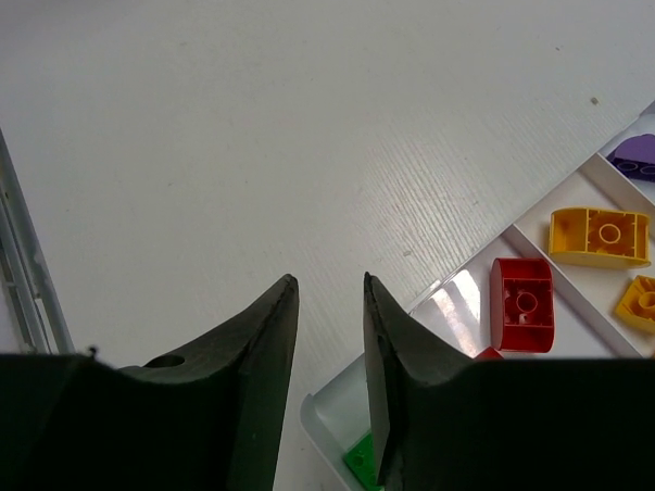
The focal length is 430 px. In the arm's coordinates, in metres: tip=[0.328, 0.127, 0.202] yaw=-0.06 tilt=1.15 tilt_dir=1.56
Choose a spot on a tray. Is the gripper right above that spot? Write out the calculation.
Tray: at (452, 307)
Spot straight below the gripper: (368, 320)
Offset right in the image ≈ 0.064 m
Offset up in the image ≈ 0.008 m
Image right, in the arm's axes = (cos(yaw), sin(yaw)) = (cos(-0.06), sin(-0.06)) = (0.998, -0.060)
Image up, in the arm's axes = (-sin(yaw), cos(yaw)) = (0.060, 0.998)
Move = offset right × image right + offset up × image up = 0.064 × (0.998, -0.060) + 0.008 × (0.060, 0.998) = (0.064, 0.004) m
New position = tip + move = (0.328, 0.127) + (0.064, 0.004) = (0.392, 0.131) m
Length of the move = √(0.064² + 0.004²) = 0.064 m
Lined up (within 0.02 m)? 0.064 ≥ 0.02, so no
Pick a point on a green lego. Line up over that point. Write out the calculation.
Green lego: at (359, 458)
Spot straight below the gripper: (368, 320)
Offset right in the image ≈ -0.006 m
Offset up in the image ≈ -0.096 m
Image right, in the arm's axes = (cos(yaw), sin(yaw)) = (cos(-0.06), sin(-0.06)) = (0.998, -0.060)
Image up, in the arm's axes = (-sin(yaw), cos(yaw)) = (0.060, 0.998)
Move = offset right × image right + offset up × image up = -0.006 × (0.998, -0.060) + (-0.096) × (0.060, 0.998) = (-0.012, -0.095) m
New position = tip + move = (0.328, 0.127) + (-0.012, -0.095) = (0.316, 0.032) m
Length of the move = √((-0.012)² + (-0.095)²) = 0.096 m
Lined up already (within 0.02 m)? 0.096 ≥ 0.02, so no
